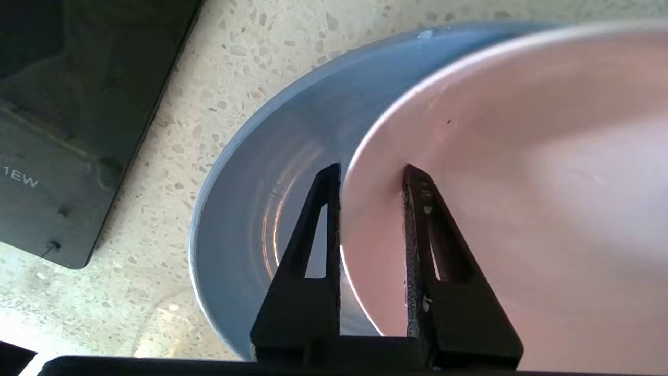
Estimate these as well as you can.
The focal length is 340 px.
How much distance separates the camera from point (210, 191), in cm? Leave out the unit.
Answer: 14.6
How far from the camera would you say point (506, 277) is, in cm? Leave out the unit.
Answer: 15.2
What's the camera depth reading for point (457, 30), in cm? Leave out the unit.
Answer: 11.2
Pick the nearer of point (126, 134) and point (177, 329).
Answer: point (126, 134)
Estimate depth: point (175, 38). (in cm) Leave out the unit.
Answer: 11.9
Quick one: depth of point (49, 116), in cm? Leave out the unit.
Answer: 13.6
